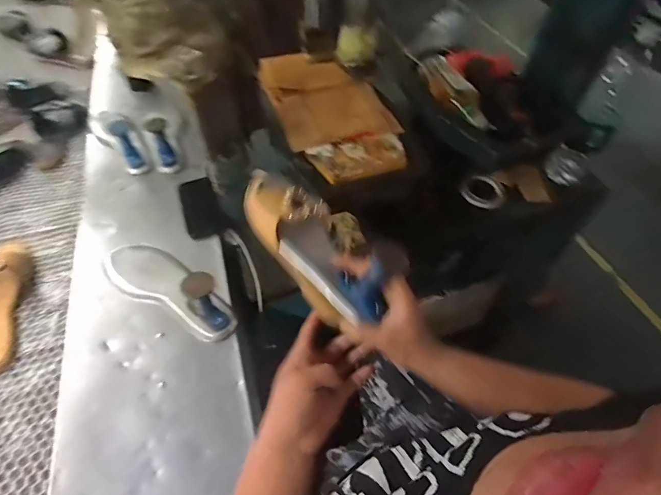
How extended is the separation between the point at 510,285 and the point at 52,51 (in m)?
1.58

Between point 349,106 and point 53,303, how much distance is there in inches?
24.78

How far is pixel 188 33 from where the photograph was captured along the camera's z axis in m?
0.51

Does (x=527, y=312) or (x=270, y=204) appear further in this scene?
(x=527, y=312)

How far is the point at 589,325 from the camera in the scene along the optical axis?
1.17m

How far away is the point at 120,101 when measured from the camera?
1.04m

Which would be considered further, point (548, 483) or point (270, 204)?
point (270, 204)

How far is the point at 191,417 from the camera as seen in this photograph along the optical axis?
0.54 m

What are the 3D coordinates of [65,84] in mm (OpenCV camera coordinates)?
(-712, -441, 1098)

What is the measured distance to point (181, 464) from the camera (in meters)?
0.50

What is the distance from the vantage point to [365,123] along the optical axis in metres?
0.75

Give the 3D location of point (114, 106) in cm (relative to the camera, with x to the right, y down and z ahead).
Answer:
(-55.2, -36.2, 104.1)

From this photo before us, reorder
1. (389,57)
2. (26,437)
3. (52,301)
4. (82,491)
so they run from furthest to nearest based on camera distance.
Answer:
(389,57)
(52,301)
(26,437)
(82,491)

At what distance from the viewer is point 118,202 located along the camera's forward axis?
80.6cm

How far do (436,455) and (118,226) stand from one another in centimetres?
68.1

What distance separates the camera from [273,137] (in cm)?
76.3

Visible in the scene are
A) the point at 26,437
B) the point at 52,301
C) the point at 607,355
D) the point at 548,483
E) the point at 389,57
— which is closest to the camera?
the point at 548,483

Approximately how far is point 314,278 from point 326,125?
39.2cm

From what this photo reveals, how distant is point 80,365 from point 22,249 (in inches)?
11.84

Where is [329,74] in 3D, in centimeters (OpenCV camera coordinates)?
(0.0, -34.3, 78.0)

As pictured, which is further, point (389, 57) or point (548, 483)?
point (389, 57)

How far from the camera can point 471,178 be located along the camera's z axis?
0.89 metres

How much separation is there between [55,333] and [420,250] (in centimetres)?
67.6
